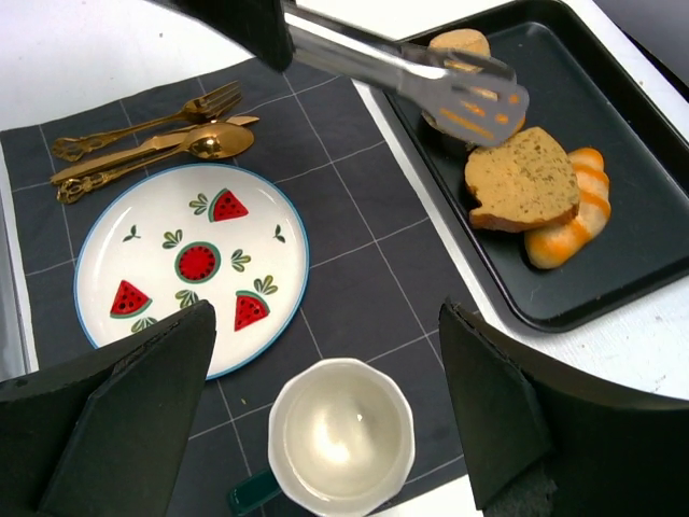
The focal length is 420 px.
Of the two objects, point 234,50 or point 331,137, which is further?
point 234,50

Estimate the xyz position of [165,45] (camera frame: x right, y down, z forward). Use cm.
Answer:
(-21.0, -25.6, 48.8)

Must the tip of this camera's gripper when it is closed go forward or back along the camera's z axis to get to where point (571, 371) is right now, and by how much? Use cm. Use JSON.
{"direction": "back", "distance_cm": 6.0}

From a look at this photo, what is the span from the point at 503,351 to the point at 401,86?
225 mm

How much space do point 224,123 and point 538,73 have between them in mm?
346

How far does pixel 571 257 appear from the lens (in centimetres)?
38.3

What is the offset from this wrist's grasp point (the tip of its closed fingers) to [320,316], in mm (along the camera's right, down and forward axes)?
(-15, 28, 218)

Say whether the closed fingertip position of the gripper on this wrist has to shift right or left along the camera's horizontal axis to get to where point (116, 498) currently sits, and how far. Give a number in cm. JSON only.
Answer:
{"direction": "left", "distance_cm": 3.9}

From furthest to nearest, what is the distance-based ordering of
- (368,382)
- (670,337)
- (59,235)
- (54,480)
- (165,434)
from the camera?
(59,235) > (670,337) > (368,382) > (165,434) > (54,480)

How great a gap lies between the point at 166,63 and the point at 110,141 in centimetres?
11.9

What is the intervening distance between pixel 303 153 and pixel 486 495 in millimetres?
375

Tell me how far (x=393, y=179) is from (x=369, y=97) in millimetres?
105

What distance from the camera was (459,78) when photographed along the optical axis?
27.8 centimetres

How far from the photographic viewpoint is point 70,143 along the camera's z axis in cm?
42.6

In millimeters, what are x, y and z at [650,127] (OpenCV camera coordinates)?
(307, -138, 418)

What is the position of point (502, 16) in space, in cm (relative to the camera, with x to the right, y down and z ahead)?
(17.9, -28.2, 47.4)

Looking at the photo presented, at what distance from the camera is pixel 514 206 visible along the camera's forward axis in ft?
1.164

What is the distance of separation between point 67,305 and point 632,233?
1.716 feet

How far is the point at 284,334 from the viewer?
36.2 centimetres

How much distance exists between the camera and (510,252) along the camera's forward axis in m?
0.385

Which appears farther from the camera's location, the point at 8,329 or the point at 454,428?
the point at 8,329

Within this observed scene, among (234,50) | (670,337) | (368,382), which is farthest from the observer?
(234,50)

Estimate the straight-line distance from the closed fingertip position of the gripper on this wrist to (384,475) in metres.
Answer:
0.128

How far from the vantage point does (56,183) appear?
419mm

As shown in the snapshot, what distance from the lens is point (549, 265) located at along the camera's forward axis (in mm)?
366

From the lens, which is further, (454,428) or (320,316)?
(320,316)

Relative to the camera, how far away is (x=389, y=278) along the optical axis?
1.242 feet
